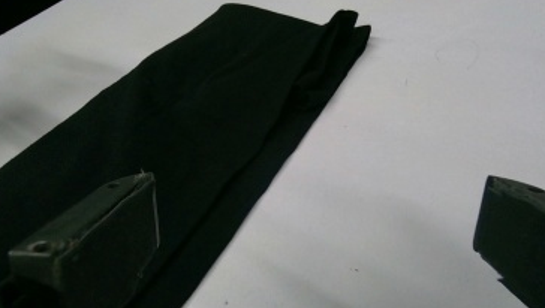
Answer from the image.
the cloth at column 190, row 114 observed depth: 0.27 meters
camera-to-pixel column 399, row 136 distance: 0.20 meters
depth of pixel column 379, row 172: 0.19 meters
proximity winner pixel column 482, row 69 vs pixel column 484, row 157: pixel column 484, row 157
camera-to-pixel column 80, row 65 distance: 0.39 meters
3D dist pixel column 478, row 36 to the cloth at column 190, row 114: 0.24 meters
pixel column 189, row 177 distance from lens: 0.22 meters
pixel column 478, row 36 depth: 0.25 meters
